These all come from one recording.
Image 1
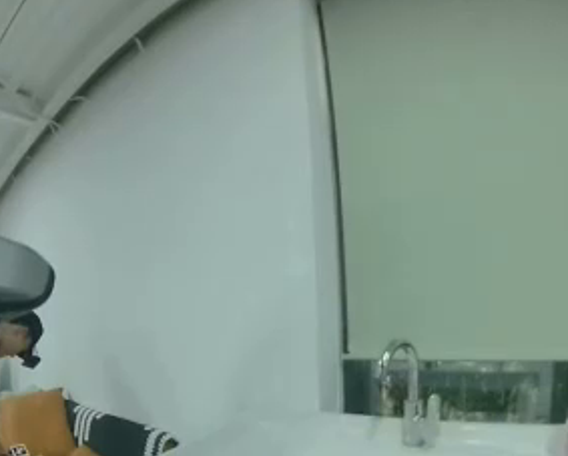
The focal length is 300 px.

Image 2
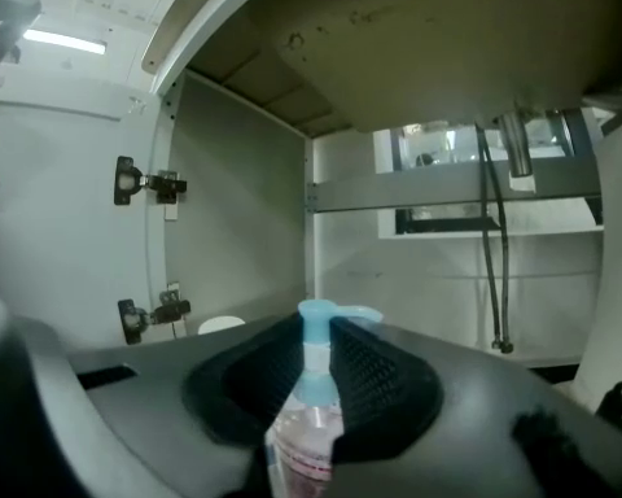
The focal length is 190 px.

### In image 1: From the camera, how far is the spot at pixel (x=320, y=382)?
Approximately 0.73 meters.

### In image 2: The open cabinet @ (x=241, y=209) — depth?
Approximately 0.37 meters.

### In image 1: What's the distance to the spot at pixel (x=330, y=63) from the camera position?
Approximately 1.20 meters.

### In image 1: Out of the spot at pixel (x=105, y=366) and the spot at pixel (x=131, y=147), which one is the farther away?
The spot at pixel (x=131, y=147).

